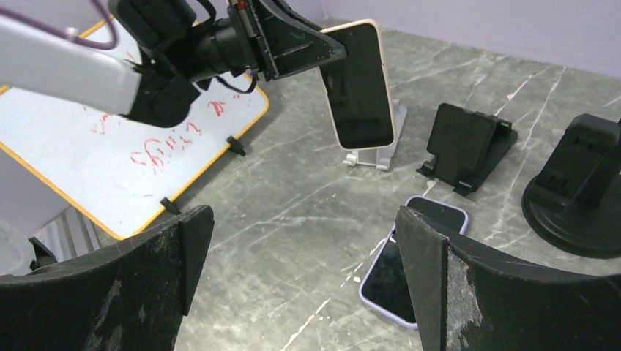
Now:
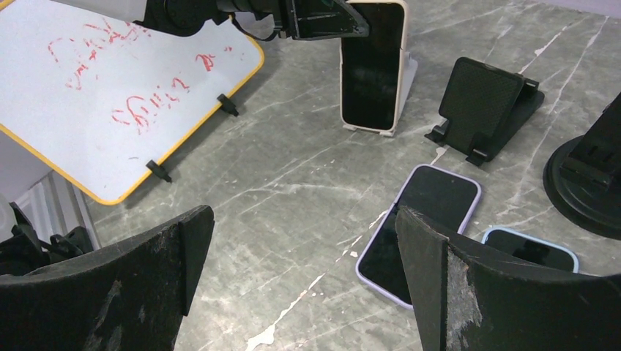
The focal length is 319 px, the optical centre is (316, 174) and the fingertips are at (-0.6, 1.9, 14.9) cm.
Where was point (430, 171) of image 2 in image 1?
[422, 202]
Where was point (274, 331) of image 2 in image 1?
out of view
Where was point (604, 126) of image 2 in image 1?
[557, 158]
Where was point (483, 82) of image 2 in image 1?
[463, 123]
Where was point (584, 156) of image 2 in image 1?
[545, 184]
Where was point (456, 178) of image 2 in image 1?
[446, 207]
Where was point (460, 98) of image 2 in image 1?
[444, 137]
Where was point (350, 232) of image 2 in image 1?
[352, 259]
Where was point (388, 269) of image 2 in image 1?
[389, 291]
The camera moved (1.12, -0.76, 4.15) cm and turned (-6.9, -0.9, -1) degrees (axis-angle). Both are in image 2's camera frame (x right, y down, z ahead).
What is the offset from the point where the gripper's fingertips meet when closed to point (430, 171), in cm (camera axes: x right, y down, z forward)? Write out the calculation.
In image 1: (422, 202)
Lens distortion: small
With the camera's turn undone = (422, 202) rotated by (6.9, 0.9, 1) degrees = (427, 165)
Parallax in y = 165 − 171 = -6 px, too small to triangulate
Estimated depth ≈ 35.9 cm
Right of the camera = (x − centre x) × depth ÷ focal length = (430 − 316) × 35.9 ÷ 319 = 12.8 cm
Down from the camera = (y − centre y) × depth ÷ focal length = (171 − 174) × 35.9 ÷ 319 = -0.3 cm
Offset = (right, down, depth) − fingertips = (12.8, -0.3, 35.9) − (-0.6, 1.9, 14.9) = (13.4, -2.2, 21.0) cm
Is that point where the fingertips would close? no
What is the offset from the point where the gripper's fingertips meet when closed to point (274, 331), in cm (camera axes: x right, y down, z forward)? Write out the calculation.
In image 1: out of view, so can't triangulate
Estimated depth ≈ 33.0 cm
Right of the camera ≈ -4.4 cm
Down from the camera ≈ 16.5 cm
Offset = (right, down, depth) − fingertips = (-4.4, 16.5, 33.0) − (-0.6, 1.9, 14.9) = (-3.8, 14.6, 18.1) cm
Is that point where the fingertips would close? no
